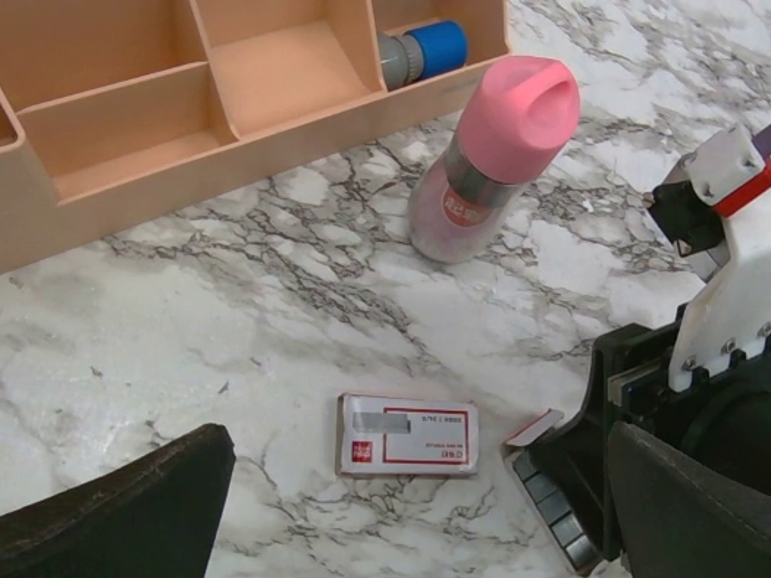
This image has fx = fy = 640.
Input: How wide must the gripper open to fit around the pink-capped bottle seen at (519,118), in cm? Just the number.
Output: 3.6
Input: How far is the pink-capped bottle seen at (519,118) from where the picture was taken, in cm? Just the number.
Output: 23.5
